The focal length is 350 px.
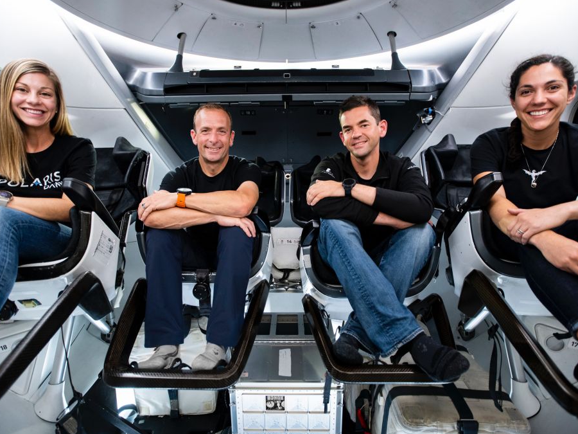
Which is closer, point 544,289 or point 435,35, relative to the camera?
point 544,289

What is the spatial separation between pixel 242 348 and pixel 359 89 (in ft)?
7.54

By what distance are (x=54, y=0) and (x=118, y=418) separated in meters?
2.64

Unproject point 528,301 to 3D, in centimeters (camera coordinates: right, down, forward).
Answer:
(108, 38, 158)

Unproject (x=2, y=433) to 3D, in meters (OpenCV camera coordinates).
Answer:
(-1.36, 1.02, 1.64)

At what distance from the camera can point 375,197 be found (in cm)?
160

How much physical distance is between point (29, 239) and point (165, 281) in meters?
0.57

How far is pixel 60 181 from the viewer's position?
1.67m

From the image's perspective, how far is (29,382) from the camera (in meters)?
1.75

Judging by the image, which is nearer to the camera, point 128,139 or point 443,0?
point 443,0

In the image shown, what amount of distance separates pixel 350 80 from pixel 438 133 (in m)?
0.95

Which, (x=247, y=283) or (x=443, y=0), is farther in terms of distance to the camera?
(x=443, y=0)

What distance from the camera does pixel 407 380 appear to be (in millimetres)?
1364

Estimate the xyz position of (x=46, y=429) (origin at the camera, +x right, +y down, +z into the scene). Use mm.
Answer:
(-1195, 1043, 1704)

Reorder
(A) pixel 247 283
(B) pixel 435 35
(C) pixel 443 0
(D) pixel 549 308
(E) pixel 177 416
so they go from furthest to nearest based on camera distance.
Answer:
(B) pixel 435 35 → (C) pixel 443 0 → (E) pixel 177 416 → (A) pixel 247 283 → (D) pixel 549 308

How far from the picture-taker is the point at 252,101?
2.95 metres

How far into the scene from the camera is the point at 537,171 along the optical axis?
1.58 metres

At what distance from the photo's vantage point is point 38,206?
1500mm

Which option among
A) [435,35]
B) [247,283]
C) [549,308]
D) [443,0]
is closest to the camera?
[549,308]

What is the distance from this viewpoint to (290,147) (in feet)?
11.9

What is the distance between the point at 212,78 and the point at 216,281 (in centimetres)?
196

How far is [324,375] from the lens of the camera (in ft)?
5.59

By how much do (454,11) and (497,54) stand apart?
1.83ft
